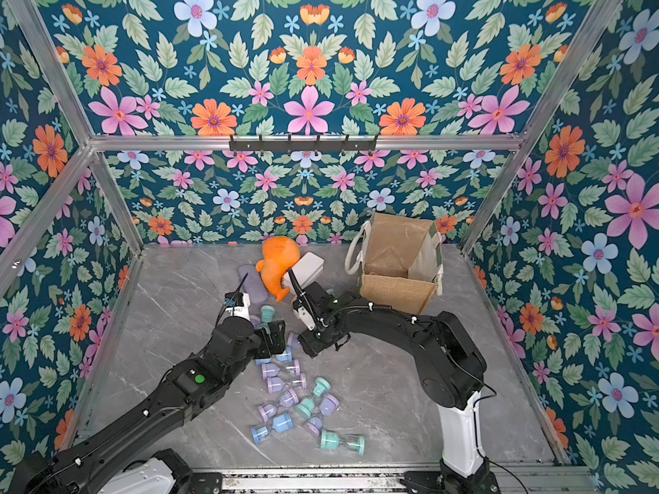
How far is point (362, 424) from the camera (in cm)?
84.7
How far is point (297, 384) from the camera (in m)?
0.898
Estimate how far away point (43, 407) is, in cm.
80.8
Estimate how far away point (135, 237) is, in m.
1.213
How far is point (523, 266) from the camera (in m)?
0.982
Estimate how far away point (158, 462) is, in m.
0.650
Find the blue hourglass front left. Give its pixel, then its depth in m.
(257, 433), 0.800 m
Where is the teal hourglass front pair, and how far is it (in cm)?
(328, 439), 78.9 cm
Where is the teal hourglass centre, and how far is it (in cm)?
(322, 385), 88.3 cm
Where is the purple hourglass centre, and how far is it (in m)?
(267, 411), 0.834 m
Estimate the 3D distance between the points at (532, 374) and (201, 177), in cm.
111.0
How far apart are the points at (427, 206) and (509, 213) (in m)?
0.236
